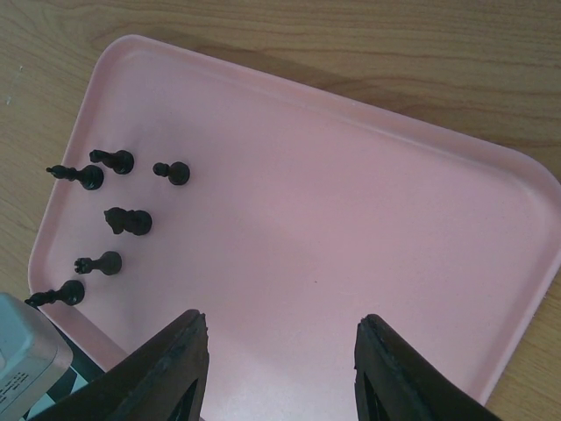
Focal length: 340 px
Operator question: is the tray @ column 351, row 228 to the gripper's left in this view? no
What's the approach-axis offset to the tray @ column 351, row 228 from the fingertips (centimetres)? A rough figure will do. 9
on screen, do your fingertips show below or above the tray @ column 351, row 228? below
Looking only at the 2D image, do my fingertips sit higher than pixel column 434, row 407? yes
